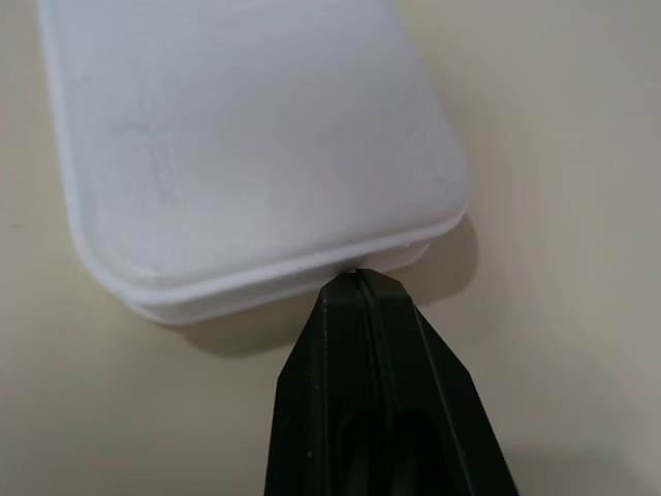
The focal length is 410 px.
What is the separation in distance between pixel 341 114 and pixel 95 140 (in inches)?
2.08

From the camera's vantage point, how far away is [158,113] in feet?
0.29

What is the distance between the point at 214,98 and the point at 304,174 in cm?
2.7

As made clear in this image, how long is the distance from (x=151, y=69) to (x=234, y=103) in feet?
0.07

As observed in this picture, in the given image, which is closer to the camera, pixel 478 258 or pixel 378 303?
pixel 378 303

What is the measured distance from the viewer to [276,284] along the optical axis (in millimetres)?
83

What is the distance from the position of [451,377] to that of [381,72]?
7.4 centimetres

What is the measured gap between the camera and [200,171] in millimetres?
84

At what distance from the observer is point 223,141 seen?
8.7 centimetres

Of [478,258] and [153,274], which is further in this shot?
[478,258]

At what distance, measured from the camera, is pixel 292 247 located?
0.259 ft

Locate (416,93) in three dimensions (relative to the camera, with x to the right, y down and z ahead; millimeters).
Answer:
(22, -38, 99)

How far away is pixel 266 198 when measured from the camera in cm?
8.3

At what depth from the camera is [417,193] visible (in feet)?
0.29

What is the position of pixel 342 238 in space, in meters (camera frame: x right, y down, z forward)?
(0.004, -0.002, 0.081)

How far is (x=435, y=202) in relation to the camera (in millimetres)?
90

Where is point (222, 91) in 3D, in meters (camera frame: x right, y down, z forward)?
(-0.023, -0.035, 0.091)

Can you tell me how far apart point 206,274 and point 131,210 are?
0.066ft

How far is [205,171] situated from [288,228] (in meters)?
0.02

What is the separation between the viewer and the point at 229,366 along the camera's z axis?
0.09 m
